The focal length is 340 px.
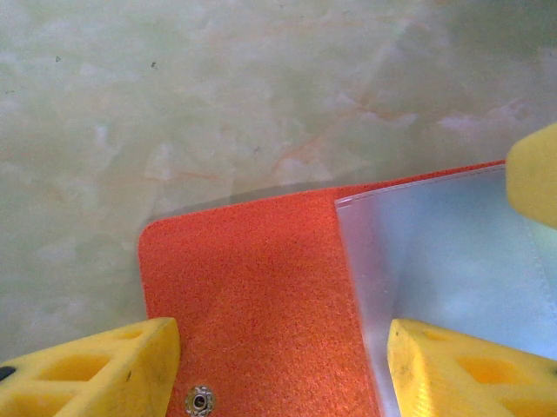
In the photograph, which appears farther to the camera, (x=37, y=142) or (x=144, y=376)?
(x=37, y=142)

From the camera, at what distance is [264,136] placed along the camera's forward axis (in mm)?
113

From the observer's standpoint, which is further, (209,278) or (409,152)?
(409,152)

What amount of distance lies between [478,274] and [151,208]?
104mm

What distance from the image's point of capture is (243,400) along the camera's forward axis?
0.093 m

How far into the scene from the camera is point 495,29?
0.461ft

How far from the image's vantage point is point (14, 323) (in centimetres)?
9.0

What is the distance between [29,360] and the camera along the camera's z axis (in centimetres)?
6.6

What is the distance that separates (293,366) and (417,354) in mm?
38

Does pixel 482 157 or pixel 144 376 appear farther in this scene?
pixel 482 157

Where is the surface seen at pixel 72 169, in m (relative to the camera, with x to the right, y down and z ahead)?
(-0.061, -0.011, 0.100)

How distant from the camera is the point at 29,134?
0.328ft

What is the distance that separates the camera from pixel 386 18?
0.432 ft

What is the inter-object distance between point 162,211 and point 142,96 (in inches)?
1.49

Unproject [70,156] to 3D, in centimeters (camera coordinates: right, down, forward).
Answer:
(-6.2, -1.5, 10.1)

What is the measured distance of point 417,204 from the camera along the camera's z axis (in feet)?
0.365

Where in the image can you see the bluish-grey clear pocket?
(452, 261)

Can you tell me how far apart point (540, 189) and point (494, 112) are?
0.085 m
